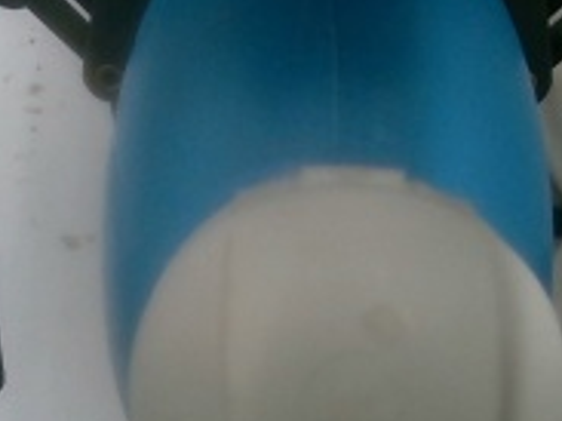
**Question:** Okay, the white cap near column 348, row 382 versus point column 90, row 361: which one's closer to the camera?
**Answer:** Pretty sure it's the white cap near column 348, row 382.

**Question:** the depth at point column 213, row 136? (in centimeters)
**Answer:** It's about 6.8cm away.

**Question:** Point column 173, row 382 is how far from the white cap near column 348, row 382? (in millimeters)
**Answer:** ~16mm

